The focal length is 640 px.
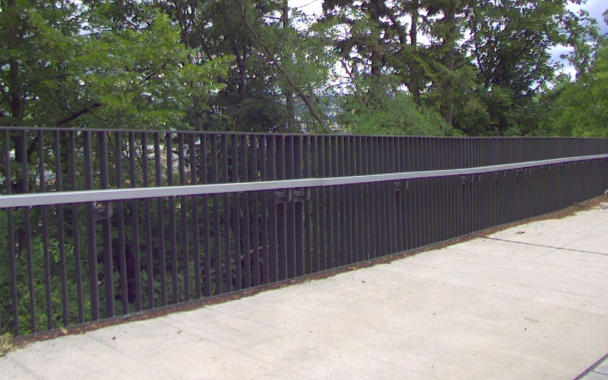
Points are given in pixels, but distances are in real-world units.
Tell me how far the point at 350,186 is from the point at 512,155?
189 inches

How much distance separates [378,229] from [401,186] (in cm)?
63

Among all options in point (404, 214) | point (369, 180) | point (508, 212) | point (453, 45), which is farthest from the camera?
point (453, 45)

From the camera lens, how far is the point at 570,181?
13.8 m

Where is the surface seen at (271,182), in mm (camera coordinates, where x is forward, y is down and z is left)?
(5326, -58, 276)

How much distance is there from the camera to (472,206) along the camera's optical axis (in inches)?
356

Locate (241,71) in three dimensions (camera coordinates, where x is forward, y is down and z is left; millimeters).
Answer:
(16571, -3013, 1645)

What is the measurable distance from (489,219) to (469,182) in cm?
99

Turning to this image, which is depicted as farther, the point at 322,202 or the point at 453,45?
the point at 453,45

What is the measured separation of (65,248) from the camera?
11.9m

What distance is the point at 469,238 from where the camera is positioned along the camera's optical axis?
857 cm

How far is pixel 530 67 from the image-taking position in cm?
1895

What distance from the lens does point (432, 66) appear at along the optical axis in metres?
17.0

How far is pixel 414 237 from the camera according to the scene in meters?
7.71

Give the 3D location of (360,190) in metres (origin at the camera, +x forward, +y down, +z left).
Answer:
(6.73, 0.00, -0.56)

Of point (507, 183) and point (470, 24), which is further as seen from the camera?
point (470, 24)

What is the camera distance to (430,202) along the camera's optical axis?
8.01m

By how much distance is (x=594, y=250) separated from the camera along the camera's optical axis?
8.14 m

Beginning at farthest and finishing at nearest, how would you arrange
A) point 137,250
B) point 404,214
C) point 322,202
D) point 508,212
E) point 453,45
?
point 137,250 > point 453,45 > point 508,212 > point 404,214 > point 322,202

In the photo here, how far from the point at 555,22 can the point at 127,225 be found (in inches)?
513

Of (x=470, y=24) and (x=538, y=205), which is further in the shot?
(x=470, y=24)

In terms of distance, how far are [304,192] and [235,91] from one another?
10.5m

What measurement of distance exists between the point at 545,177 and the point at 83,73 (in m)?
8.22
